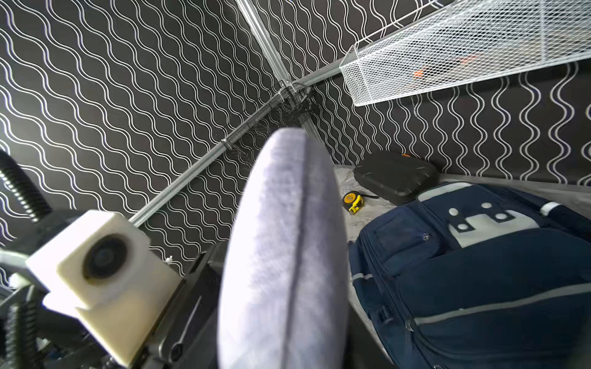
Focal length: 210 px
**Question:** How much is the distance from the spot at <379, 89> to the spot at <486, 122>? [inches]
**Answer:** approx. 11.0 in

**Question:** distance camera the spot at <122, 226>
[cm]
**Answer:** approx. 12.2 cm

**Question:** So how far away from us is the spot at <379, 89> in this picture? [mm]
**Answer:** approx. 499 mm

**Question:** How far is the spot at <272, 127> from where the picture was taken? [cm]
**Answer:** approx. 91.0 cm

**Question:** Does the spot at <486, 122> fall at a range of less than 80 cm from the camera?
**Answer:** yes

